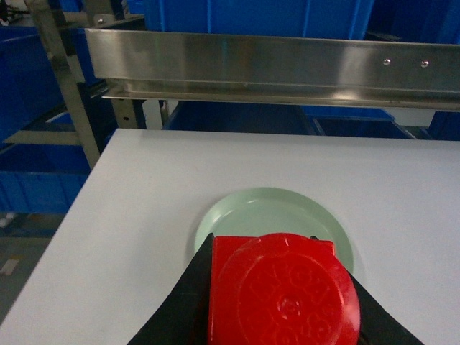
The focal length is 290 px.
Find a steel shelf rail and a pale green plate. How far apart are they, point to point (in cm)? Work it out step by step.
Steel shelf rail: at (274, 67), depth ~ 40.2 cm
Pale green plate: at (269, 212), depth ~ 39.2 cm
Gap across the image ~ 20.2 cm
Depth gap = 40.2 - 39.2 = 1.0 cm
Distance = sqrt(gap across the image**2 + depth gap**2) = sqrt(20.2**2 + 1.0**2) = 20.2 cm
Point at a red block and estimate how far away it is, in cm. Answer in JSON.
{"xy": [281, 291], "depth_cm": 6.2}
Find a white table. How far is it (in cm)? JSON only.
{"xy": [143, 194], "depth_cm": 41.2}
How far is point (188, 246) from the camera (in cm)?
34.5
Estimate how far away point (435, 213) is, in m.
0.418
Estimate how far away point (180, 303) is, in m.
0.066
